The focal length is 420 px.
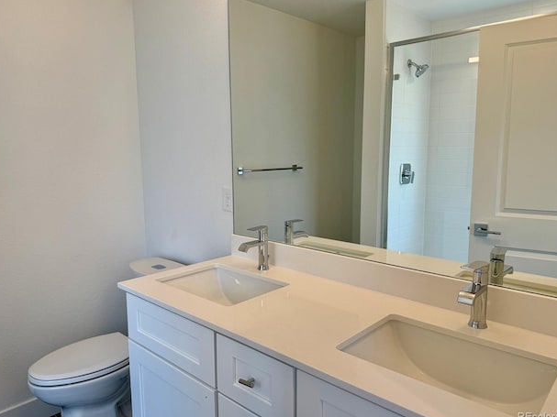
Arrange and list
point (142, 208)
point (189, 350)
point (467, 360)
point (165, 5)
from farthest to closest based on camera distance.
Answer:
1. point (142, 208)
2. point (165, 5)
3. point (189, 350)
4. point (467, 360)

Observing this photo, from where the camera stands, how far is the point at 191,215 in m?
2.18

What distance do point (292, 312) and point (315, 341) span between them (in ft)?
0.67

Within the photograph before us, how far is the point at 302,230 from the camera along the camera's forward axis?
1744 mm

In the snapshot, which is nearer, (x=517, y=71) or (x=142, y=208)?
(x=517, y=71)

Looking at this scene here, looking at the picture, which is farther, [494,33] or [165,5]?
[165,5]

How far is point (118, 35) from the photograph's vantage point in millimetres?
2291

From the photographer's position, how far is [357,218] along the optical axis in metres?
1.55

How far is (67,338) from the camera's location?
2.25 meters

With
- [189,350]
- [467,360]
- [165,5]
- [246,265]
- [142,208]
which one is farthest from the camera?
[142,208]

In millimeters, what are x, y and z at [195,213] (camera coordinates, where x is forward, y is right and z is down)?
(2152, -425, 23)

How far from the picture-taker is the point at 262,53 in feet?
5.92

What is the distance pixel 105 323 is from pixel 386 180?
182cm

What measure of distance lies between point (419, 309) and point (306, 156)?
796 millimetres

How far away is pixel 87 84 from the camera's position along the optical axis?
2199 millimetres

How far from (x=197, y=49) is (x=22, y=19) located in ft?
2.68

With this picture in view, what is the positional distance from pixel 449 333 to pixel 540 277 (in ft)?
1.00

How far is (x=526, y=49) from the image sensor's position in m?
1.12

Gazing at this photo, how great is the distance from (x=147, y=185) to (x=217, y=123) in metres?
0.73

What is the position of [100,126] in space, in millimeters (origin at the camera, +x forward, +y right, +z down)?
(2269, -966, -443)

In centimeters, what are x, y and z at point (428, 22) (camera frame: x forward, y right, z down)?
(128, 46, -58)

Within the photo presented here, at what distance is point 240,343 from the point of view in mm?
1117

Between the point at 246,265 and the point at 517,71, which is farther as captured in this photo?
the point at 246,265
